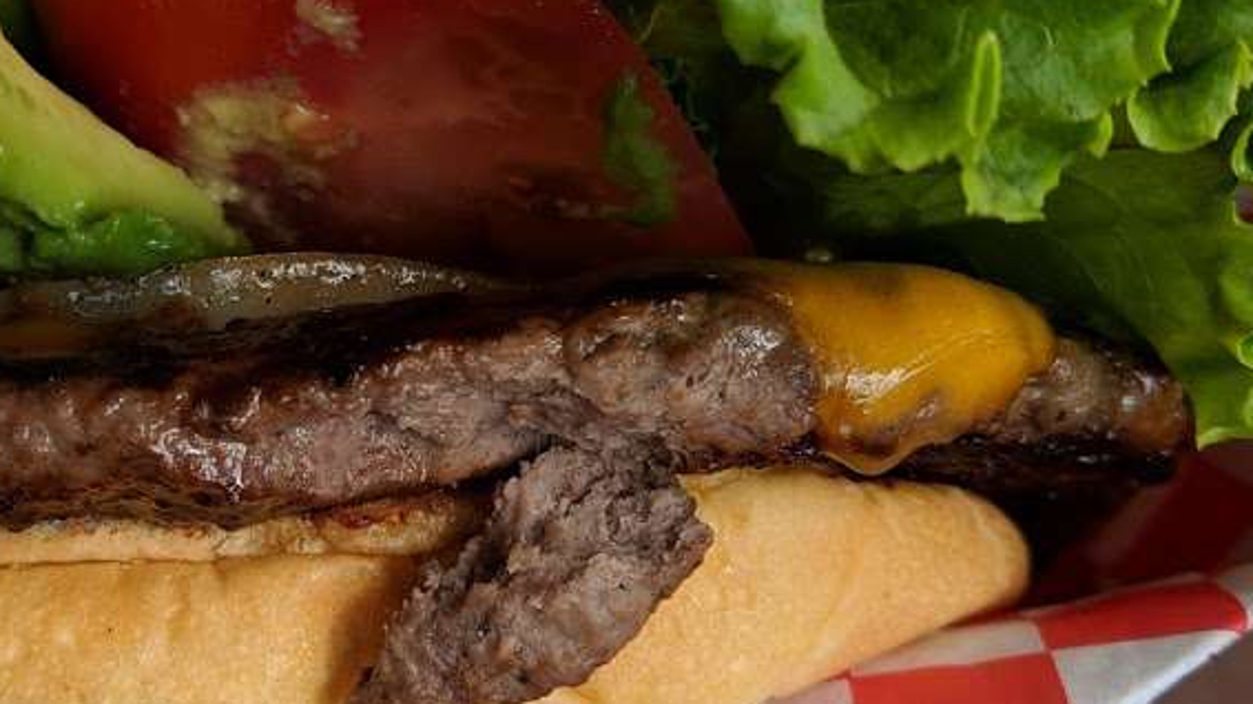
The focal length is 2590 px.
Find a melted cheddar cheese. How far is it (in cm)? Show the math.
Pixel: (906, 355)
Edges: (798, 335), (1043, 368)
Apparent size = √((1043 - 798)² + (368 - 335)²) = 247 px
Actual size ≈ 2.0 cm
Depth = focal length · actual size / apparent size = 2590 · 2.0 / 247 = 21.0 cm
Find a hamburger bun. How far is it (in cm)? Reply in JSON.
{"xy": [324, 616], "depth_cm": 21.0}
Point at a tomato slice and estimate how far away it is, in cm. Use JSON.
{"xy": [361, 45], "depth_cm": 20.4}
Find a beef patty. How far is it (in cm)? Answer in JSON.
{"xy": [426, 426], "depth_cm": 20.0}
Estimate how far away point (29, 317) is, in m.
0.214
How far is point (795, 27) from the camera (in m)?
0.175
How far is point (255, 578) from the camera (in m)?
0.210
